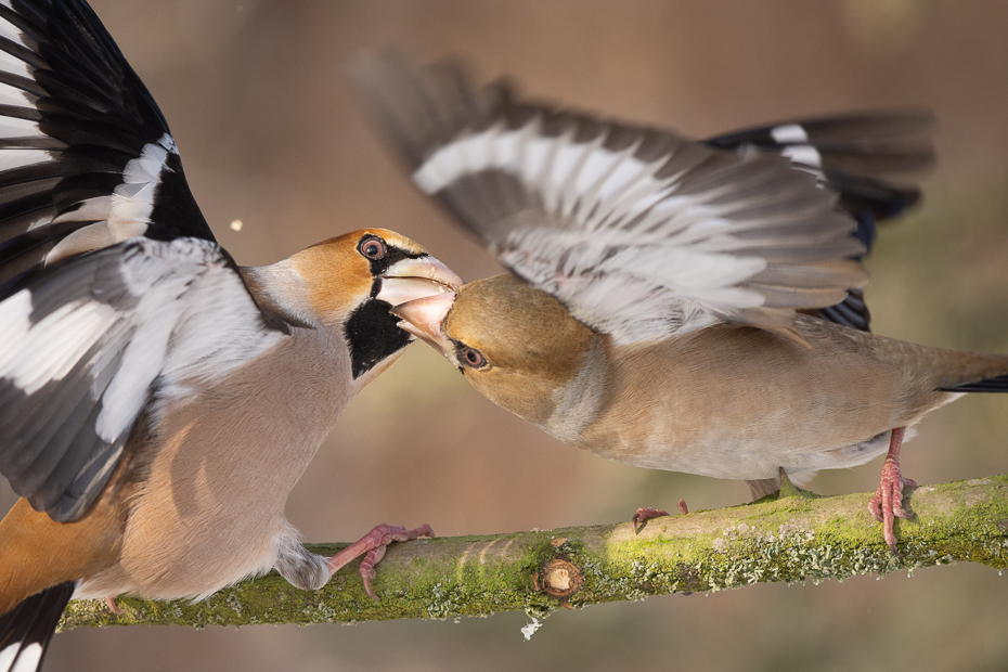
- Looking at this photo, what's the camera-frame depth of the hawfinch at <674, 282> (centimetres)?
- Close to 21.7cm.
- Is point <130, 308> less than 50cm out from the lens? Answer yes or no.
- Yes
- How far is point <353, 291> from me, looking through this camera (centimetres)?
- I'd estimate 25.9cm.
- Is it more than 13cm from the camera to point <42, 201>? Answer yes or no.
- Yes
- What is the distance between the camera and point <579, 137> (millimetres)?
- Approximately 186mm.
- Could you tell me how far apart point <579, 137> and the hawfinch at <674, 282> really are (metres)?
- Roughly 0.042m.
